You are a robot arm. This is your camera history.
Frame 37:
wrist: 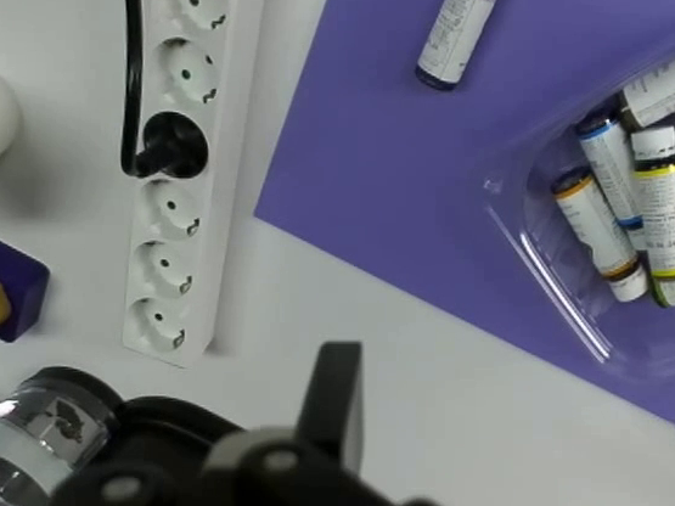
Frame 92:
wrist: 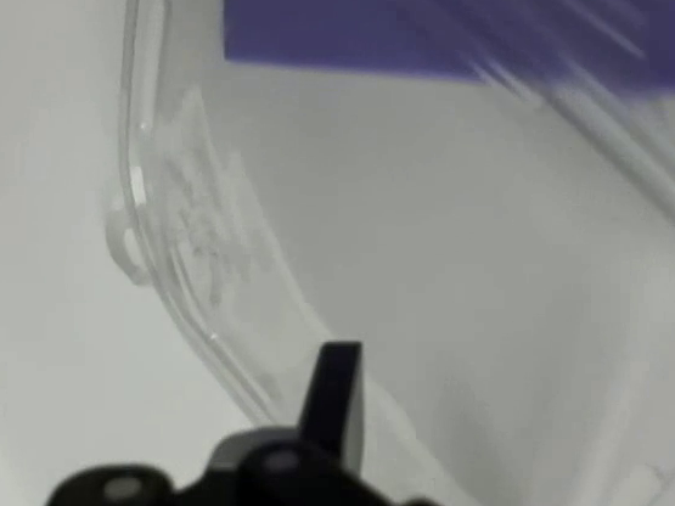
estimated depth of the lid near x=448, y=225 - 21 centimetres
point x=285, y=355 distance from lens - 25 centimetres
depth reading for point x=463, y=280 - 21 centimetres
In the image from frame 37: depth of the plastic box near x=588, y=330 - 53 centimetres
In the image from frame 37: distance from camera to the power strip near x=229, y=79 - 51 centimetres
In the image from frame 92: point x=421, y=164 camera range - 21 centimetres
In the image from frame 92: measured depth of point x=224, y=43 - 25 centimetres
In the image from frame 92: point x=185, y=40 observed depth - 26 centimetres
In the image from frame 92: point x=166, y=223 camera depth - 28 centimetres
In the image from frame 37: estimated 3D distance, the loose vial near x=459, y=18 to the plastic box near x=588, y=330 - 20 centimetres
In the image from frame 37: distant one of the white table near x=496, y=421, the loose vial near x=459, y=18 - the white table
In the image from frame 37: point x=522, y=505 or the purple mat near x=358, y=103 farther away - point x=522, y=505
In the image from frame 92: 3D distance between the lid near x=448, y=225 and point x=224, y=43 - 9 centimetres
